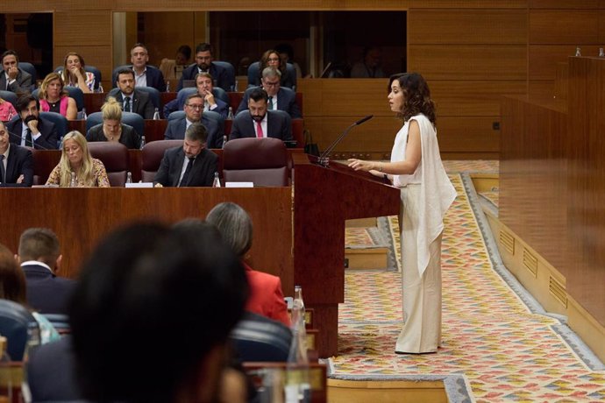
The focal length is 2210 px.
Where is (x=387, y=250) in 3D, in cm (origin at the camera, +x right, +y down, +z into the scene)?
(67, 39, 1753)

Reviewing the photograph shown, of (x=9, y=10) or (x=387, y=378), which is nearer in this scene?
(x=387, y=378)

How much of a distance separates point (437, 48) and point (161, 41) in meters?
3.09

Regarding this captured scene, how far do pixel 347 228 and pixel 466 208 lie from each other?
1.05 metres

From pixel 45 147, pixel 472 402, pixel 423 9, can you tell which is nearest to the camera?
pixel 472 402

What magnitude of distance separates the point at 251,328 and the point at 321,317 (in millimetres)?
5903

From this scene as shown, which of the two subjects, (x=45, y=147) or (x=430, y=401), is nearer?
(x=430, y=401)

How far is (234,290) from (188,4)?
73.2ft

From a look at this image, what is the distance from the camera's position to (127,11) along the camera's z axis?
24947 millimetres

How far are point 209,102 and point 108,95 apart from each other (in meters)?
1.04

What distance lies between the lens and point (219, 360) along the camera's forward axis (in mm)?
2492

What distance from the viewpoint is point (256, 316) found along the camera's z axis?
225 inches

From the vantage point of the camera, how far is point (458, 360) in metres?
11.4

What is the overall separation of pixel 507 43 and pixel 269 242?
45.2 ft

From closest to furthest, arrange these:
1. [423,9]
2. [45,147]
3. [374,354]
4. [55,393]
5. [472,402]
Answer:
[55,393], [472,402], [374,354], [45,147], [423,9]

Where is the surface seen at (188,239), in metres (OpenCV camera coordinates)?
(-0.13, 0.04, 2.49)

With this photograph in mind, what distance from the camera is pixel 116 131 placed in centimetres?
1645

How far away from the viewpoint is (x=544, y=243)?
14.6 meters

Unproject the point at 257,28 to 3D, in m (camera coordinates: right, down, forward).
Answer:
(-0.50, -1.93, 24.65)

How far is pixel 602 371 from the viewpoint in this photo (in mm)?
10835

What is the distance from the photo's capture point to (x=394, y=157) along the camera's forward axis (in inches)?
452

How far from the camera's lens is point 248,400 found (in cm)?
386

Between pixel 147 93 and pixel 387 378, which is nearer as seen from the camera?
pixel 387 378
